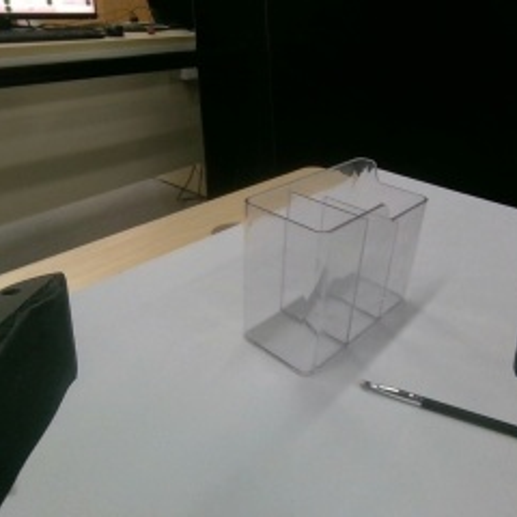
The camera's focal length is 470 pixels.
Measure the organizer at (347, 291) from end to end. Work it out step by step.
Actual size ≈ 12.8 cm
Edge pixels: (334, 166), (334, 354)
Size in the image = 354 - 166 = 188 px
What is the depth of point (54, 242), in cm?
180.7
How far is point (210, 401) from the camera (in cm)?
26.5
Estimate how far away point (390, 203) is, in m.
0.334
